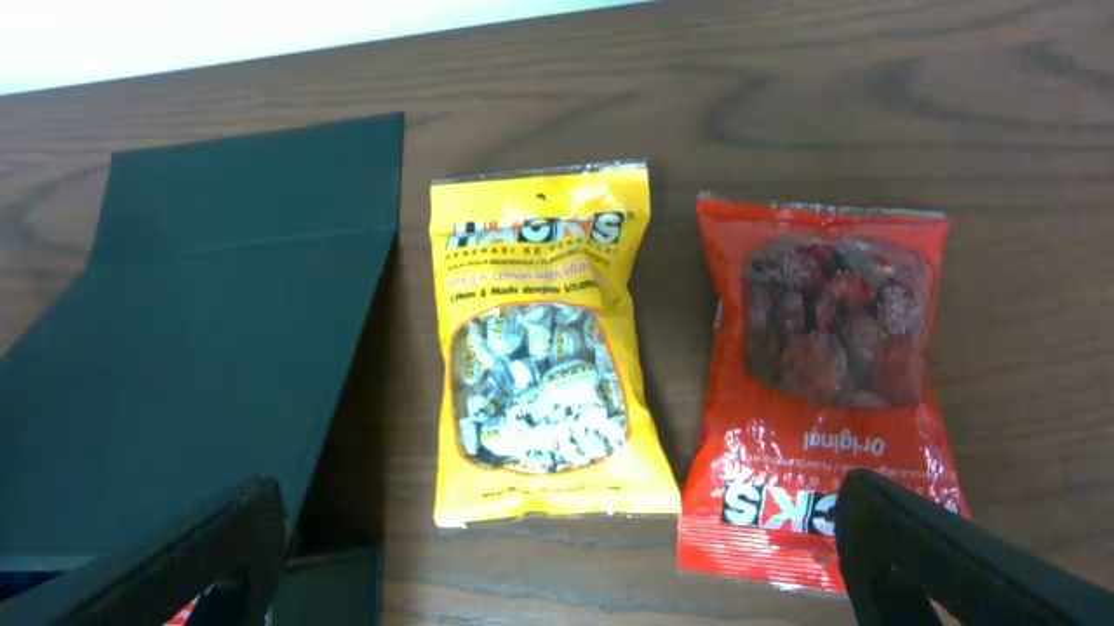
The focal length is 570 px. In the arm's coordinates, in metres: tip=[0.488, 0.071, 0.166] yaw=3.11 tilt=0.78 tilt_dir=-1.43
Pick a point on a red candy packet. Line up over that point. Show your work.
Red candy packet: at (822, 409)
Going straight down, the gripper lands at: (612, 512)
Gap right in the picture: about 0.087 m
Gap up in the picture: about 0.040 m
Picture right, in the arm's axes = (cos(yaw), sin(yaw)) = (cos(3.11), sin(3.11)) = (-1.000, 0.032)
Picture up, in the arm's axes = (-sin(yaw), cos(yaw)) = (-0.032, -1.000)
Move = gap right * picture right + gap up * picture up = 0.087 * (-1.000, 0.032) + 0.040 * (-0.032, -1.000) = (-0.088, -0.037) m
Goal = tip + move = (0.488, 0.071) + (-0.088, -0.037) = (0.400, 0.034) m
Length of the move = sqrt((-0.088)^2 + (-0.037)^2) = 0.095 m
Lined up already (within 0.02 m)? 0.095 >= 0.02, so no
